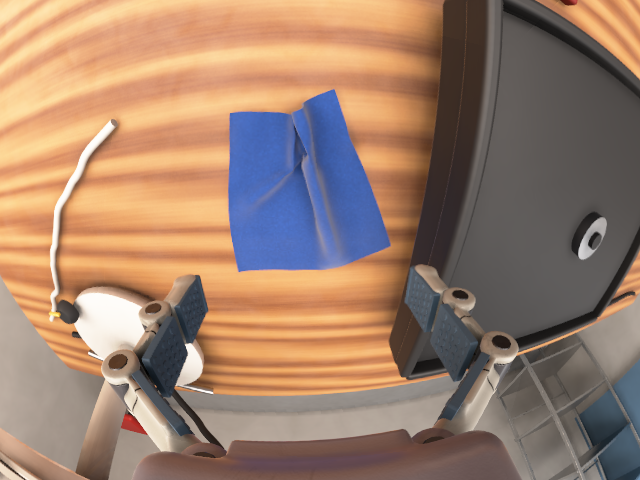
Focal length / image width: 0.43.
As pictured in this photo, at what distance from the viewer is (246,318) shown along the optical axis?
13.81 inches

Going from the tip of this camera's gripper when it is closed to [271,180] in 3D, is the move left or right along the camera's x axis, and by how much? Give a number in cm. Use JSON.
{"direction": "left", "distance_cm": 3.7}

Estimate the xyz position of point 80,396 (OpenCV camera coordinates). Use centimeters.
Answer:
(-196.3, 128.3, 139.0)

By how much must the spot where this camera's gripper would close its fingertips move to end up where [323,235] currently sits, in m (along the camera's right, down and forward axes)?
(0.010, -0.029, 0.129)

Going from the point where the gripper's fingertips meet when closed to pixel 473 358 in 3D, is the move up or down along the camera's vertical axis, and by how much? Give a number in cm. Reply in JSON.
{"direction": "down", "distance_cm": 2.2}

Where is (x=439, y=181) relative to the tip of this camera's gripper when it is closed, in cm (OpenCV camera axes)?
(10.3, -7.2, 6.7)

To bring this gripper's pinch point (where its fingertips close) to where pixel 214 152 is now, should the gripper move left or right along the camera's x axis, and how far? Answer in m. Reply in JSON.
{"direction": "left", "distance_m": 0.090}

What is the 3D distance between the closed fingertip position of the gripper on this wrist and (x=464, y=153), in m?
0.137

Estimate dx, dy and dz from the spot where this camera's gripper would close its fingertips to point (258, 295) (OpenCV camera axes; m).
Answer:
(-0.069, 0.043, 0.191)

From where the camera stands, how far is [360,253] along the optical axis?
30.4 cm

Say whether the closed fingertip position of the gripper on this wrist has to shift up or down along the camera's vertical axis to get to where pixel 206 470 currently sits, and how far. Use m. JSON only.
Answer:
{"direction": "down", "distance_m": 0.016}

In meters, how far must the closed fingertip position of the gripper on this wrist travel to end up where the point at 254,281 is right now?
0.194

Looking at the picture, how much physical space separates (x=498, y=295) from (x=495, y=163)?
0.529 ft

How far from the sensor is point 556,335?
1.041ft

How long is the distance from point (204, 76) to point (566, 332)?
613mm

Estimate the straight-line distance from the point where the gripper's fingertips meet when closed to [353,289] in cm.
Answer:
20.7

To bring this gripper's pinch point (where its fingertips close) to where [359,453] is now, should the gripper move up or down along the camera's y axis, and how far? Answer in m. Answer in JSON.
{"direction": "down", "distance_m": 0.016}

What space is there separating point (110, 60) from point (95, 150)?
9.5 centimetres

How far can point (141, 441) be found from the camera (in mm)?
1670

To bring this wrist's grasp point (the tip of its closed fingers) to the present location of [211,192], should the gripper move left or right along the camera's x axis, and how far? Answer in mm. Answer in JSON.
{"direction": "left", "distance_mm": 99}
